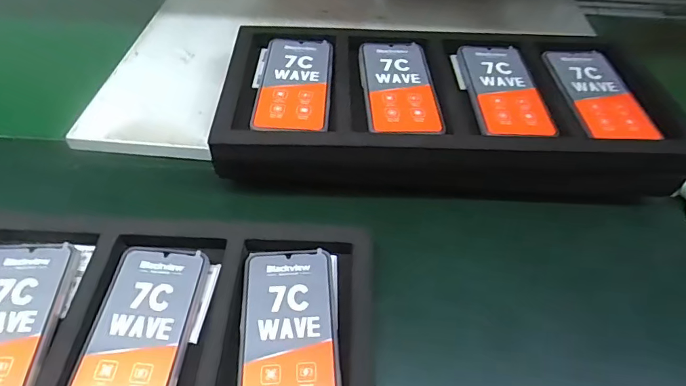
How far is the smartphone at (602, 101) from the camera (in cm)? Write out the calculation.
Edges: (543, 53), (663, 138)
Real size across the view ≈ 16.5 cm
Apparent size = √((663 − 543)² + (138 − 53)²) = 147 px
Focal length ≈ 440 px
Depth = focal length × real size ÷ apparent size = 440 × 16.5 ÷ 147 = 49.4 cm
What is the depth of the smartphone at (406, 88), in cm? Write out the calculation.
Edges: (401, 43), (401, 133)
Real size across the view ≈ 10.1 cm
Apparent size = 133 − 43 = 90 px
Depth = focal length × real size ÷ apparent size = 440 × 10.1 ÷ 90 = 49.4 cm
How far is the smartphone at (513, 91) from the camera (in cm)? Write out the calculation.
Edges: (459, 48), (557, 133)
Real size across the view ≈ 14.7 cm
Apparent size = √((557 − 459)² + (133 − 48)²) = 130 px
Depth = focal length × real size ÷ apparent size = 440 × 14.7 ÷ 130 = 49.8 cm
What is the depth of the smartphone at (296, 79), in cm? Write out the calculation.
Edges: (291, 39), (291, 130)
Real size across the view ≈ 10.3 cm
Apparent size = 130 − 39 = 91 px
Depth = focal length × real size ÷ apparent size = 440 × 10.3 ÷ 91 = 49.8 cm
